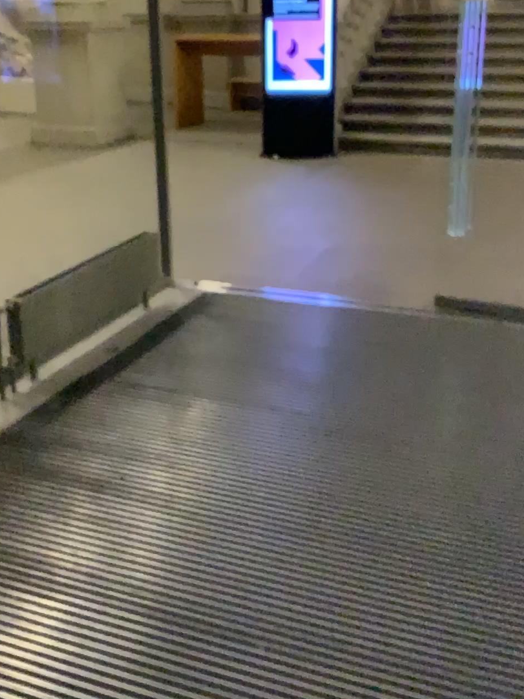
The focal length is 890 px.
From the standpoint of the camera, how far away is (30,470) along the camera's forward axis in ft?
10.3

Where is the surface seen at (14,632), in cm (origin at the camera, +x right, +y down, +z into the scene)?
(-64, 73, 237)

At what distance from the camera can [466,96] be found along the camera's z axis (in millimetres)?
4297

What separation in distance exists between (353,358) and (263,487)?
3.76 feet

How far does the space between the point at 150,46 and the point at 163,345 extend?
1.68 m

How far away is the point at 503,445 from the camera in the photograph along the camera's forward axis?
10.7ft

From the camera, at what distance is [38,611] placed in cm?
244

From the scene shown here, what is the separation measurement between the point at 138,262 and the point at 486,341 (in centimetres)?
180

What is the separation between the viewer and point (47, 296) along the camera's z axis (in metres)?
3.91

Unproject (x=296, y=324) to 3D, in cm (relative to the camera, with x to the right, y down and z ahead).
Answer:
(17, -12, 438)

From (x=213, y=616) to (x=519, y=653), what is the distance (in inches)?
30.9

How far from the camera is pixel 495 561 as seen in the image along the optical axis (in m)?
2.64

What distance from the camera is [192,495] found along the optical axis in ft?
9.80

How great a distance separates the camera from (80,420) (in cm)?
349

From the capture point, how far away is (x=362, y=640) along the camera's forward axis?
234cm

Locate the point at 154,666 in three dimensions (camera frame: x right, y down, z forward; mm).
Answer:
(-263, 771, 2263)

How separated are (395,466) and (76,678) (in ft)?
4.44
